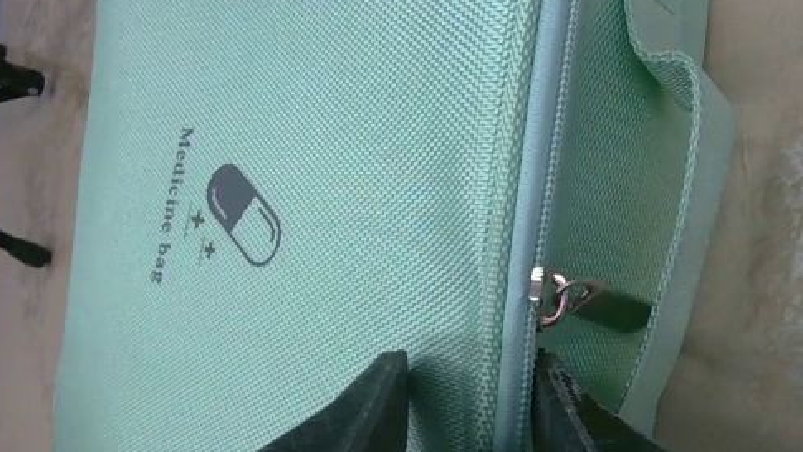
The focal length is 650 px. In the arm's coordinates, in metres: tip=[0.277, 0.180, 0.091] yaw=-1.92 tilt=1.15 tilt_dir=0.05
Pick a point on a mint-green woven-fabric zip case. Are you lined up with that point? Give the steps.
Mint-green woven-fabric zip case: pixel (379, 101)
Where the gripper would land if lowered straight down: (468, 368)
Gap right in the picture ≈ -0.012 m
Gap up in the picture ≈ 0.063 m
Picture right, in the arm's axes = (cos(yaw), sin(yaw)) = (cos(-1.92), sin(-1.92)) = (-0.342, -0.940)
Picture up, in the arm's axes = (-sin(yaw), cos(yaw)) = (0.940, -0.342)
Move = gap right × picture right + gap up × picture up = -0.012 × (-0.342, -0.940) + 0.063 × (0.940, -0.342) = (0.063, -0.010) m
Target = tip + move = (0.277, 0.180) + (0.063, -0.010) = (0.340, 0.170) m
Length of the move = √(0.063² + (-0.010)²) = 0.064 m
Lined up (within 0.02 m)? 0.064 ≥ 0.02, so no
